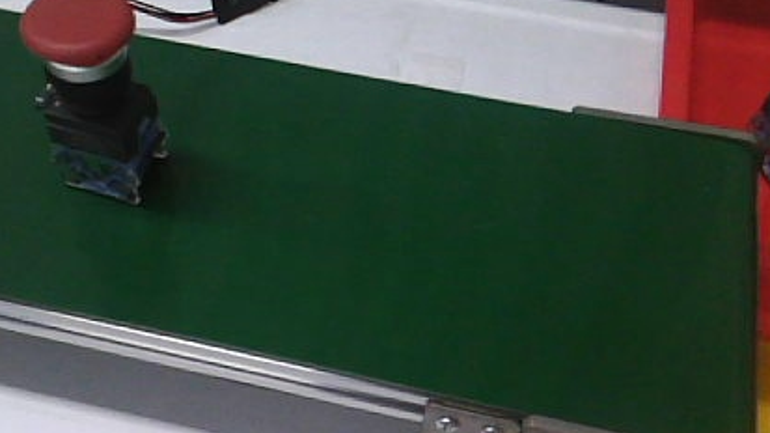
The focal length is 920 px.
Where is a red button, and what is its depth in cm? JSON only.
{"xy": [79, 25], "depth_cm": 30.8}
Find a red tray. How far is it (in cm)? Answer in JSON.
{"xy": [742, 10], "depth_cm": 51.2}
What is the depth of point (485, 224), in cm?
35.6
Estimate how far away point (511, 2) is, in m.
0.535
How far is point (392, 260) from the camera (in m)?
0.347
